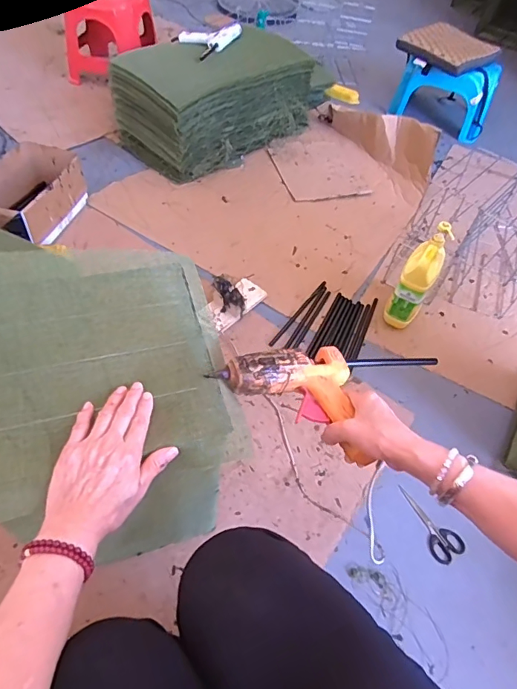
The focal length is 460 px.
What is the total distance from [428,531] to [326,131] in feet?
4.548

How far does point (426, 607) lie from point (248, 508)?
13.63 inches

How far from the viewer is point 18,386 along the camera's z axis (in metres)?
0.503

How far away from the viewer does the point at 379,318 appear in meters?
1.153

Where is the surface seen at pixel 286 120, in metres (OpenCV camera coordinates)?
(0.093, -0.745, 1.523)

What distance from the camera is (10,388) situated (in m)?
0.500

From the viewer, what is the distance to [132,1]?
5.180ft

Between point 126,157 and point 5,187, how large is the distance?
0.405 m

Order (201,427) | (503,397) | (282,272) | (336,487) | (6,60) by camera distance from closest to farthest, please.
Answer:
1. (201,427)
2. (336,487)
3. (503,397)
4. (282,272)
5. (6,60)

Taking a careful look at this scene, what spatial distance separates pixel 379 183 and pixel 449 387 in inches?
30.34

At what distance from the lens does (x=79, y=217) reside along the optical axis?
4.229 ft

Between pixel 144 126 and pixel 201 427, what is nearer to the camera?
pixel 201 427

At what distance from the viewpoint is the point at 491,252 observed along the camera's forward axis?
132.6cm

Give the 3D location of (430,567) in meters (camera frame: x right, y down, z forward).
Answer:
(0.308, 0.400, 0.820)

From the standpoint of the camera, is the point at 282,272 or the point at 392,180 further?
the point at 392,180

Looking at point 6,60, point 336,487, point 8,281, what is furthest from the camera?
point 6,60

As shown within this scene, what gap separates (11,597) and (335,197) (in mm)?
1335

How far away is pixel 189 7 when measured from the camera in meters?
2.292

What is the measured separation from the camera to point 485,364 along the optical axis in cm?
110.4

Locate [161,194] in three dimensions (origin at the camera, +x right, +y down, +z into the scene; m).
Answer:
(-0.290, -0.448, 1.369)

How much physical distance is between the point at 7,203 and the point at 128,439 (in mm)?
1054

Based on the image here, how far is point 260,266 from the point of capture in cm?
123.4

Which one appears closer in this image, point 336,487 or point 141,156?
point 336,487
